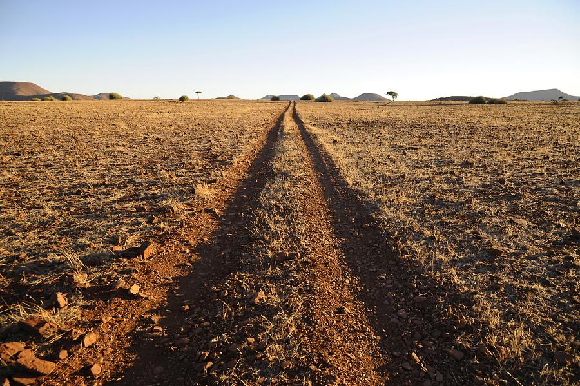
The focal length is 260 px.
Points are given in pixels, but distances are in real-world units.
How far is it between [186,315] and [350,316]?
2.60 meters

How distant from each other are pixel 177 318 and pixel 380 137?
1888 centimetres

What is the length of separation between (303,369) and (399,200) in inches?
241

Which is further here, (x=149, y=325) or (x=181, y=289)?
(x=181, y=289)

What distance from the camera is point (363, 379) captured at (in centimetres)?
320

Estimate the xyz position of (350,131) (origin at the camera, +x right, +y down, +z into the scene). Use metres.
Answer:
(5.30, -5.33, 22.47)

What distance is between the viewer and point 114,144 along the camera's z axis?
52.0 ft

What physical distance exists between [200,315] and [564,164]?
1532 cm

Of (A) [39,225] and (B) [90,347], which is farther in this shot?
(A) [39,225]

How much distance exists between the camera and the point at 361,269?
5188 mm

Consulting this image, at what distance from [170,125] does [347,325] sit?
993 inches

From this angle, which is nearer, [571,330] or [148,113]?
[571,330]

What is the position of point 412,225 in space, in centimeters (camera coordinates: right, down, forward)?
(312, 82, 659)

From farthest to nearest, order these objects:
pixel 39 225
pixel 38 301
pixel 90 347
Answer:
pixel 39 225 → pixel 38 301 → pixel 90 347

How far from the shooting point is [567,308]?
13.1ft

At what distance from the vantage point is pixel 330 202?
8.23 meters

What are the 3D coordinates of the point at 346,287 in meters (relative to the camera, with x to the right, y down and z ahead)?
(1.03, 1.71, 4.70)

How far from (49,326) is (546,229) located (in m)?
9.84

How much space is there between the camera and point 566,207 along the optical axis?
23.6 ft

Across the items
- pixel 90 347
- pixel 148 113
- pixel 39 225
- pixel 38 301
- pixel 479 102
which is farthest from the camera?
pixel 479 102

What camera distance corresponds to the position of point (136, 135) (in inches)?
745

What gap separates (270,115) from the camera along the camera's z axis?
117ft

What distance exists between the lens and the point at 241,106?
55938 millimetres
